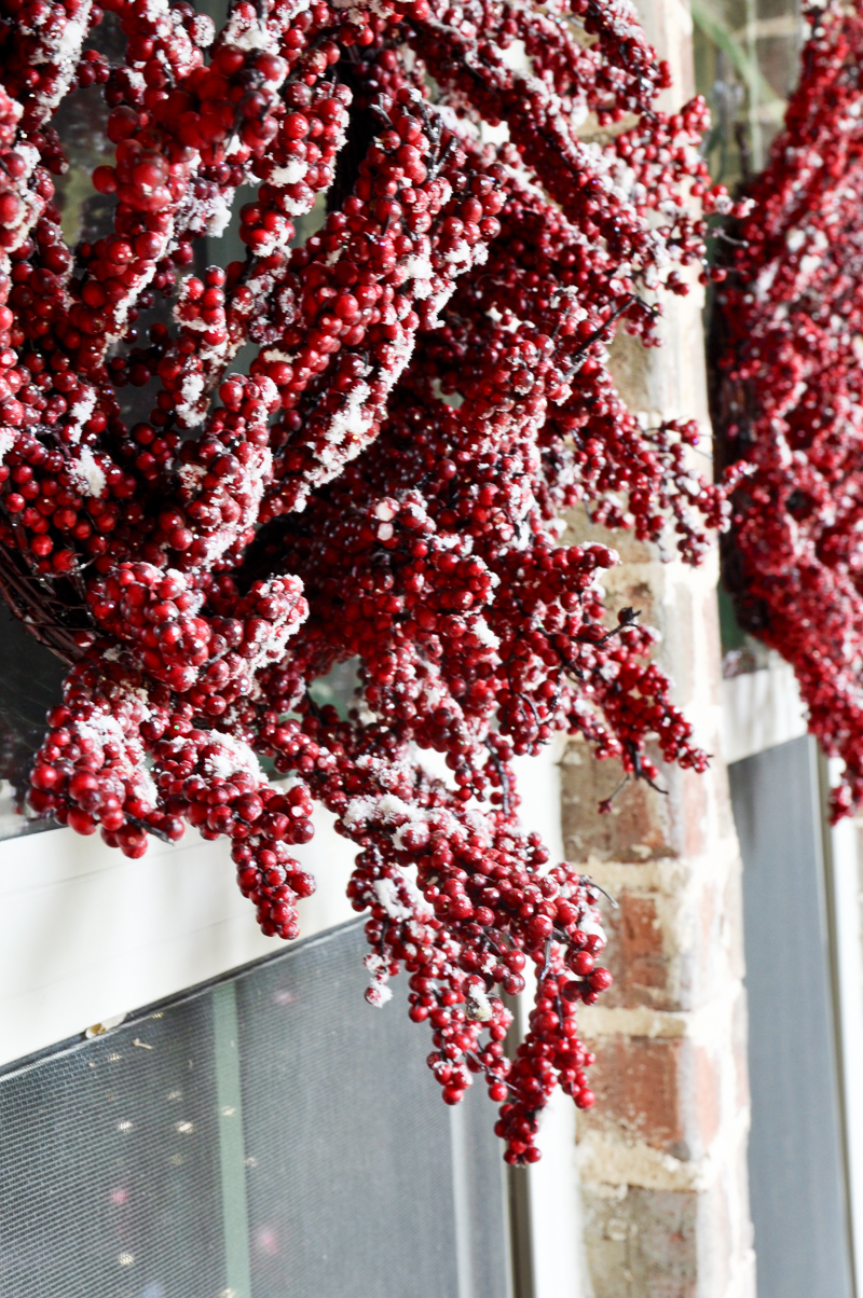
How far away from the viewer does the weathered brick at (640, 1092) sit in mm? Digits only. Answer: 825
